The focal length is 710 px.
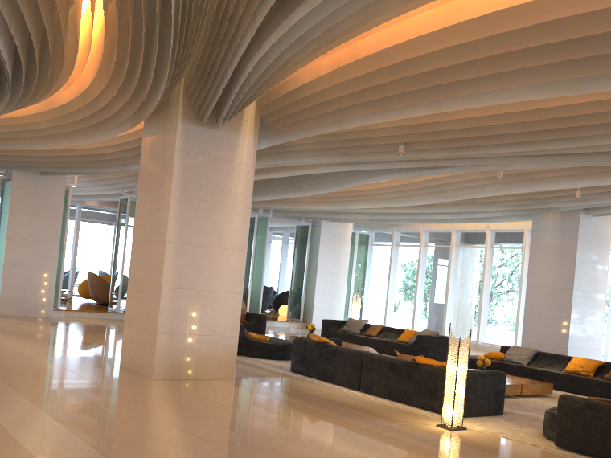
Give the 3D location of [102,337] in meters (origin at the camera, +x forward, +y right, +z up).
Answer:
(14.63, -4.11, -2.20)

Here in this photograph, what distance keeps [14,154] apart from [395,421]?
40.3 feet

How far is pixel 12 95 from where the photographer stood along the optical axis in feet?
34.7

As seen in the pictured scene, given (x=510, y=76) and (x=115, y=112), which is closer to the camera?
(x=510, y=76)

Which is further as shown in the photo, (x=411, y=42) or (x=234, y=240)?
(x=234, y=240)

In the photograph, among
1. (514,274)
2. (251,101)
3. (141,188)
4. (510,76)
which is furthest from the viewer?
(514,274)

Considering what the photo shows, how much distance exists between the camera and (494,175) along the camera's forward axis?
12.8 metres

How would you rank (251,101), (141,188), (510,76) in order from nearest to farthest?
(510,76) < (251,101) < (141,188)

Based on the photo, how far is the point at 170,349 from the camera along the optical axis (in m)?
9.79

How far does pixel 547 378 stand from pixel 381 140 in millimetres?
5387

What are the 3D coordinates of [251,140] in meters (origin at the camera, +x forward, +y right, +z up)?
(10.53, -0.78, 1.28)

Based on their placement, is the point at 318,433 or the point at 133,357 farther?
the point at 133,357

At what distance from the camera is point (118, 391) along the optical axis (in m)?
8.52

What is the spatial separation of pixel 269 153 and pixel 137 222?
9.52 feet

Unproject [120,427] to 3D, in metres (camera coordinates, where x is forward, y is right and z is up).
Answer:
(6.67, -1.72, -1.85)

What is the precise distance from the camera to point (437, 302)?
21.9 meters

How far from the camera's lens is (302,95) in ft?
30.1

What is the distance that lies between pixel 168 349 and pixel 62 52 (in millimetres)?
4104

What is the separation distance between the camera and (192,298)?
9979mm

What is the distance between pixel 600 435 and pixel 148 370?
589cm

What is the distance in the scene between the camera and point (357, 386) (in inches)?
398

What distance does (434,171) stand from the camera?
39.2 ft

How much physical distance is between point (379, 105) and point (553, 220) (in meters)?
8.57
